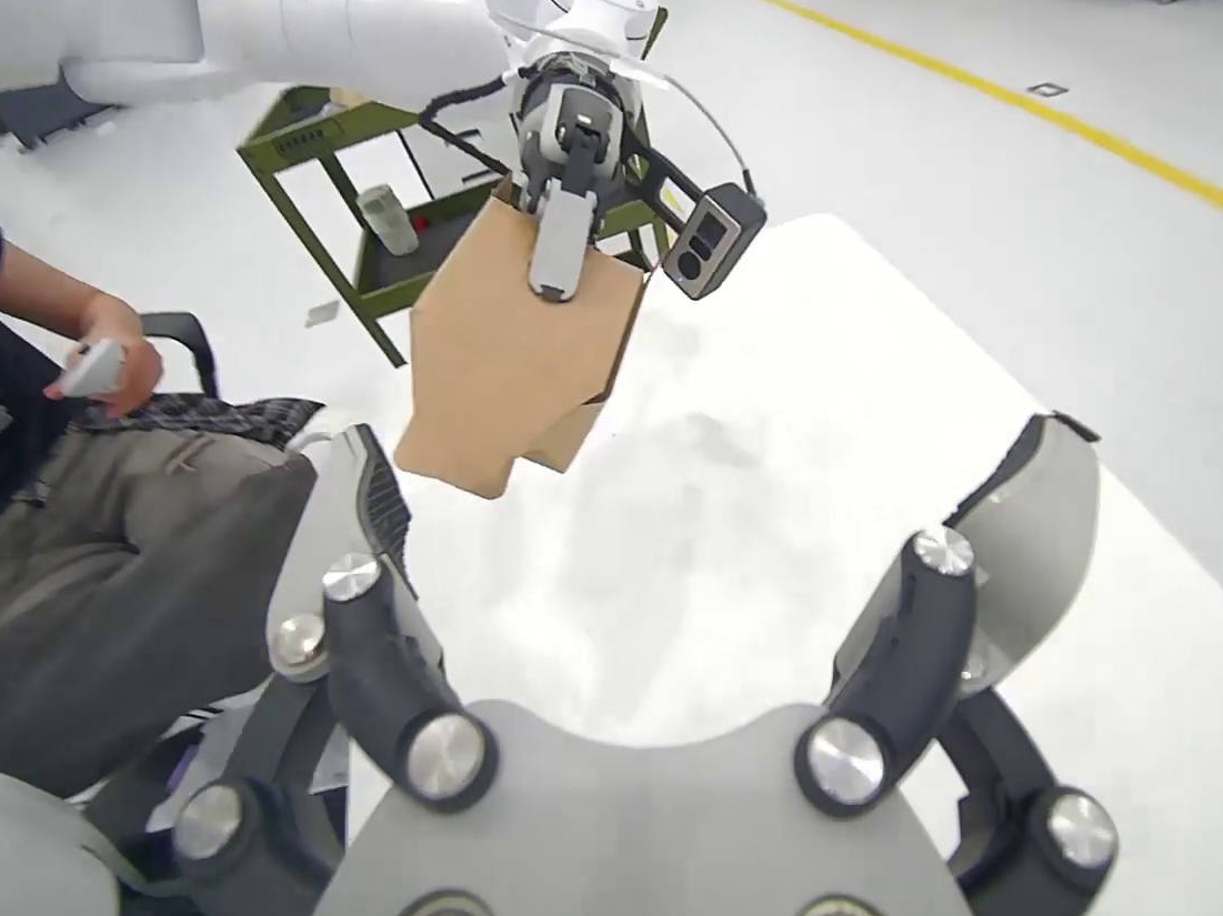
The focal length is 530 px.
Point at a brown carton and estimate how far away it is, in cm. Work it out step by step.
Pixel: (511, 375)
Endpoints: (411, 313), (601, 408)
Span in pixels = sqrt((601 - 411)^2 + (408 - 313)^2) = 212 px
True span ≈ 8.4 cm
Depth = focal length * true span / span in pixels = 530 * 8.4 / 212 = 21.0 cm
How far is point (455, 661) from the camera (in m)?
0.403
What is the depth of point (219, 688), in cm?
48.0
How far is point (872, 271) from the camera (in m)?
0.571
